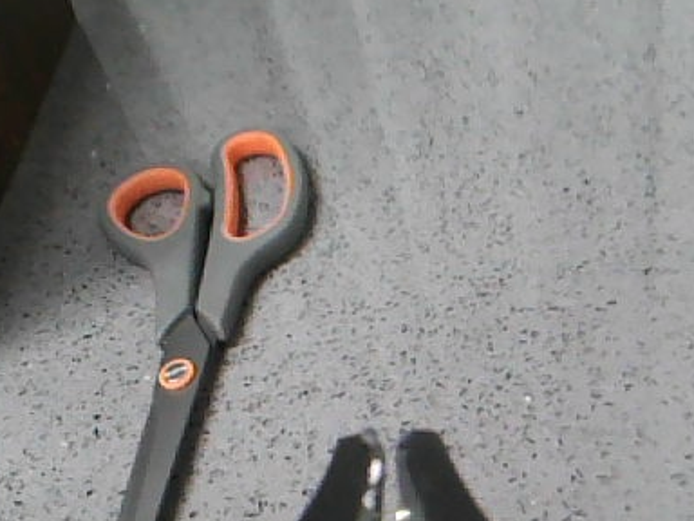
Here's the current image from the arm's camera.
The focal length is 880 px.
**Estimate depth: the scissors at (205,315). Use a full sentence.**
The scissors at (205,315) appear at a camera distance of 11.1 in.

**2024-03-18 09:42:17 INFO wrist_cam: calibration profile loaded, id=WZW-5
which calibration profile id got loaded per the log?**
WZW-5

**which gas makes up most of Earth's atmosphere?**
Nitrogen makes up most of Earth's atmosphere.

**What is the Euclidean distance between the tabletop at (617,295) and the scissors at (205,315)? Use a full sentence.**
Taking depth into account, the tabletop at (617,295) and the scissors at (205,315) are 5.0 in apart.

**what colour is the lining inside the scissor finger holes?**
The lining is orange.

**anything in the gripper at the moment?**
No, the gripper isn't holding anything.

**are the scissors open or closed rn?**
The scissors are closed.

**Estimate depth: point (631,440). Use a full sentence.**
Seen from the camera, point (631,440) lies at a depth of 8.9 in.

